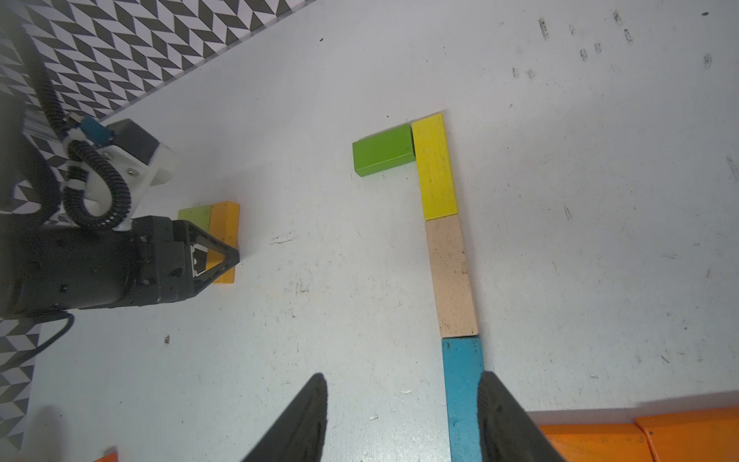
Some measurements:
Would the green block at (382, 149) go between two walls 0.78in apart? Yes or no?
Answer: no
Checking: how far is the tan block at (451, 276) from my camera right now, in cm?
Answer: The tan block at (451, 276) sits about 20.1cm away.
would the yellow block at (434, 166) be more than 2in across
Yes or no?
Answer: no
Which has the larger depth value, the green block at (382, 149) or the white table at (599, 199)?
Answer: The green block is further away.
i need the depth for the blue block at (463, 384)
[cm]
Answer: 18.5cm, roughly.
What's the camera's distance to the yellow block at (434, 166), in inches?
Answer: Roughly 8.8in.
